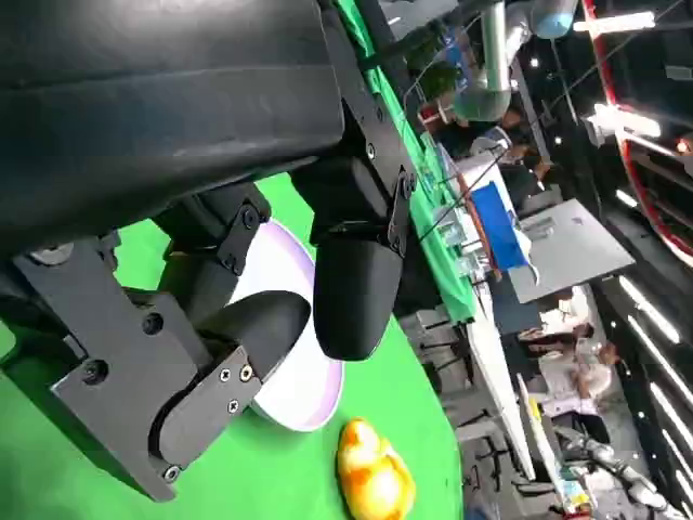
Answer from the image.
[request] Let me know the depth of the plate at 309,385. Measure in m.
[reply] 0.400 m
[request] I'm trying to tell which is farther from the camera, point 506,255 or point 113,496.
[reply] Point 506,255
[request] How much distance lies between point 113,496 and the plate at 309,385, point to point, in m?
[reply] 0.208 m
[request] I'm trying to figure out if point 352,475 or point 434,489 is closer to the camera. Which?
[reply] Point 352,475
[request] camera to point 387,434 distance pls
Measure in m.
[reply] 0.532 m
[request] What's the camera depth reading for point 312,494, in m?
[reply] 0.351 m
[request] So how far away from us is point 305,473 in this picture, in m?
[reply] 0.354 m
[request] How far is point 312,494 to point 387,434, in m?
[reply] 0.198 m
